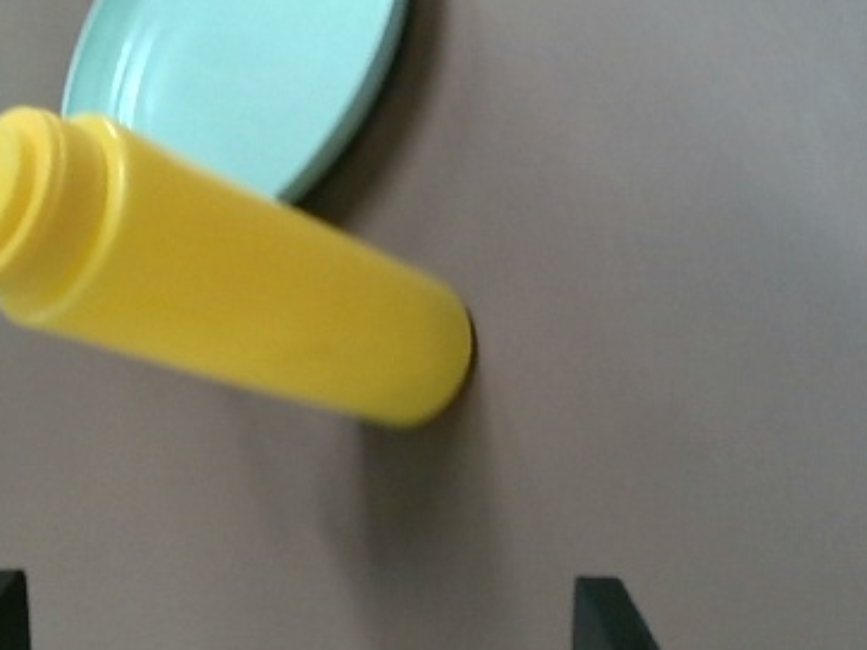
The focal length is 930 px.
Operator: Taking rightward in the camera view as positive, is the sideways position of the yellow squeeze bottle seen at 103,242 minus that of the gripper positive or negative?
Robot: negative
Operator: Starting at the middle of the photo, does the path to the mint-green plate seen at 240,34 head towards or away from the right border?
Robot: away from
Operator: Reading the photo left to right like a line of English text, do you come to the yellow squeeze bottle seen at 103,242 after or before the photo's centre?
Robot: before
